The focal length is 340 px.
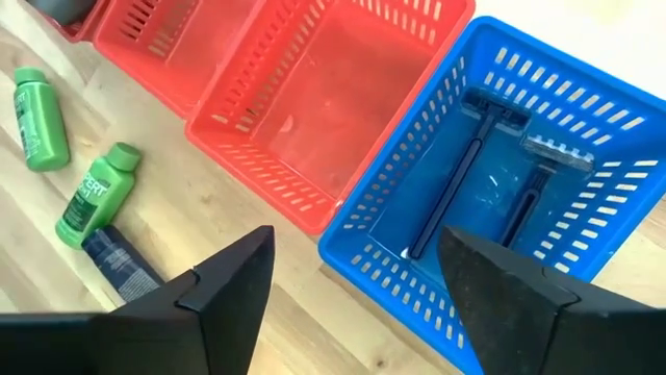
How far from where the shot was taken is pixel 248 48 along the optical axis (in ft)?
0.704

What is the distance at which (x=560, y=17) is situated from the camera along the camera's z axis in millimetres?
212

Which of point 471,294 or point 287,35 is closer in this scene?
point 471,294

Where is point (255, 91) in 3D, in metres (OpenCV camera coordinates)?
(-0.054, -0.069, 0.242)

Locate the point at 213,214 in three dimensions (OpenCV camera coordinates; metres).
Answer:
(-0.096, 0.021, 0.276)

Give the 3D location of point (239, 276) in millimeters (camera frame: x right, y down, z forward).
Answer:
(-21, 20, 76)

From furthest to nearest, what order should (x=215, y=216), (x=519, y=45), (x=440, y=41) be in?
(x=215, y=216) → (x=440, y=41) → (x=519, y=45)

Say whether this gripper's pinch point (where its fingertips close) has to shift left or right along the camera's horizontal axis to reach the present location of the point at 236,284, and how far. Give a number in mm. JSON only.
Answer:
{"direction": "left", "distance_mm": 31}

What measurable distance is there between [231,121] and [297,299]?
0.454 feet

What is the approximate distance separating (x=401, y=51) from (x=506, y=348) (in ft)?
0.684

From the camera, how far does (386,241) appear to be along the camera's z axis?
0.235 m

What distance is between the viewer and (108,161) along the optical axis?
0.283 m

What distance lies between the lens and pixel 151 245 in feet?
0.960

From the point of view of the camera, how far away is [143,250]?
0.295 metres

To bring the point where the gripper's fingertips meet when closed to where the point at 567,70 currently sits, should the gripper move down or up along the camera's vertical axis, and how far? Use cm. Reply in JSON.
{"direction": "up", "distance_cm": 7.5}

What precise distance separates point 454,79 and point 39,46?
409mm

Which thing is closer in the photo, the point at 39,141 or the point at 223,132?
the point at 223,132

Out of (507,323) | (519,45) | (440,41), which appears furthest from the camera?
(440,41)

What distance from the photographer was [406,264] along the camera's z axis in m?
0.231

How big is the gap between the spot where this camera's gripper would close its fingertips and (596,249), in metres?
0.121

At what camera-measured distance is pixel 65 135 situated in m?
0.326

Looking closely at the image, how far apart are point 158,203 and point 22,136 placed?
0.152m

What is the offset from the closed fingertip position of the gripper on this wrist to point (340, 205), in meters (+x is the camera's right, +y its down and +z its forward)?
(-0.006, -0.009, 0.075)

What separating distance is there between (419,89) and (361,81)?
0.074 m

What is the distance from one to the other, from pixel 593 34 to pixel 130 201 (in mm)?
369

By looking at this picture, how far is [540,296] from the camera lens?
0.063 m

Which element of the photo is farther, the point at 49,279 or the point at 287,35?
the point at 49,279
